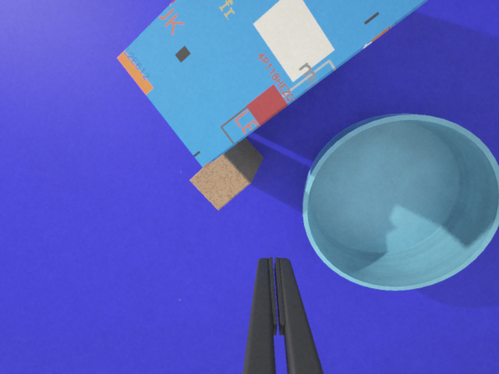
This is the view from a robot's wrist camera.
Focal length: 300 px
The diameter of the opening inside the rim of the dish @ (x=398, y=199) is 122mm.
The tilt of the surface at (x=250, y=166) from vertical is 0°.
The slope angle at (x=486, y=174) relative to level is 88°.
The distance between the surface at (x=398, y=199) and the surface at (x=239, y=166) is 140mm.
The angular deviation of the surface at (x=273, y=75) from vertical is 90°.
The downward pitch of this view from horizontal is 70°.
